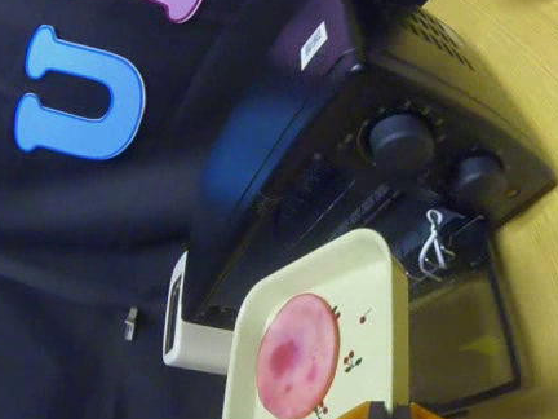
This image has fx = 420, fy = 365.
How much distance separates the camera from the cream square plate at (351,300)? Round it. Spell it out. -> Twenty centimetres
What distance separates the black toaster oven at (377,144) from the cream square plate at (351,300)? Round it. Spell it out. -> Ten centimetres
Now determine: the point at (93,133) or the point at (404,137), which is farther from the camera? -> The point at (93,133)
What's the distance to the black toaster oven at (377,144) from the camera position? Round it. Spell it out. -> Twenty-two centimetres
Let me know the depth of the point at (450,314). Round it. Spell it out. -> Thirty-three centimetres
Say the depth of the point at (273,251). Round it. Spell it out. -> Thirty-three centimetres
in the picture how much farther away the point at (557,3) is than the point at (397,91)
Round it. Spell it out. -> Ten centimetres
